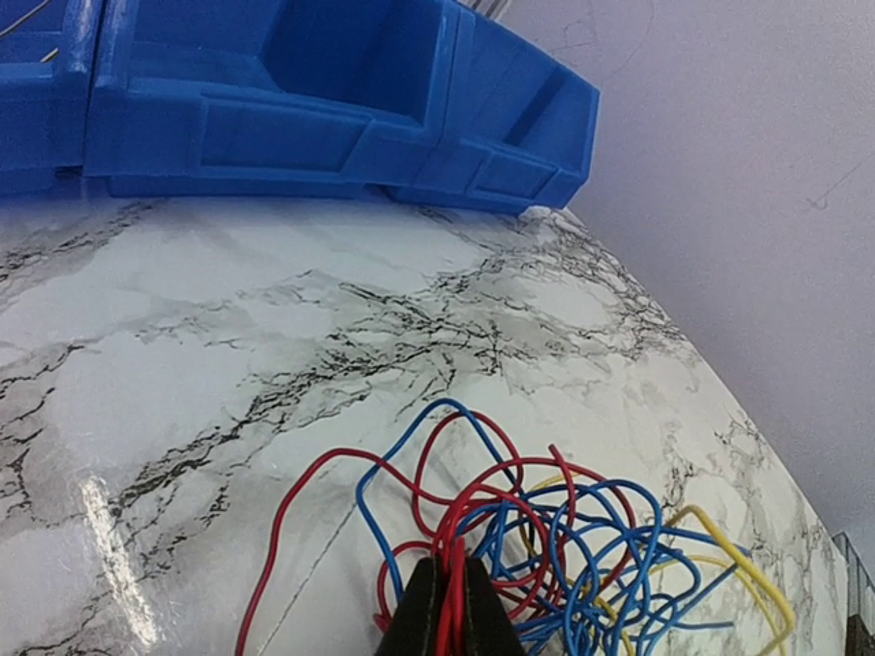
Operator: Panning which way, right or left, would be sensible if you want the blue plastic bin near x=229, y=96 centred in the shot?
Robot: left
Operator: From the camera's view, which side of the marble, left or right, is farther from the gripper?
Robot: left
